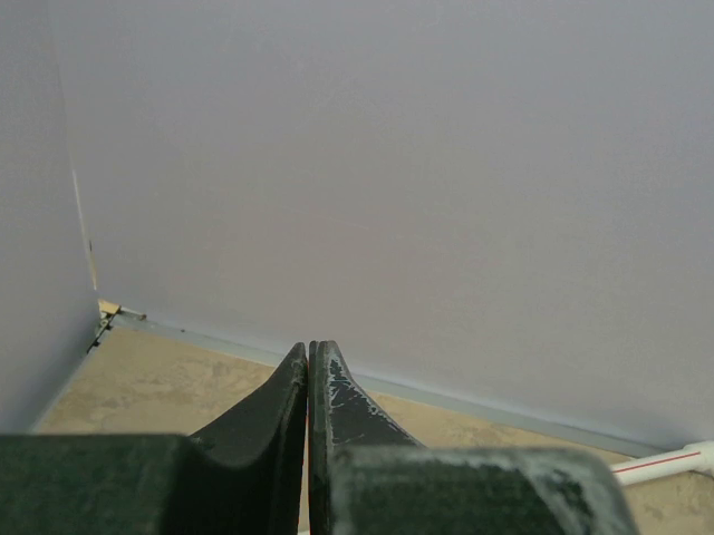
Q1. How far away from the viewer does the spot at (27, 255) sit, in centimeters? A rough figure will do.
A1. I'd estimate 45cm.

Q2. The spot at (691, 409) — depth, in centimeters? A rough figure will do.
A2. The depth is 59cm.

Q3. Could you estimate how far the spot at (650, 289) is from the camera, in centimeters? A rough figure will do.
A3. Somewhere near 49cm.

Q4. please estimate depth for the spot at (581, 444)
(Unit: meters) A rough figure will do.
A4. Looks like 0.62m.

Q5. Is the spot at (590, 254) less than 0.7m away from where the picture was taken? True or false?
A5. True

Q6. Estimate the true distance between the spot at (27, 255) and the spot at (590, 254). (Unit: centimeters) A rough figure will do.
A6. I get 55cm.

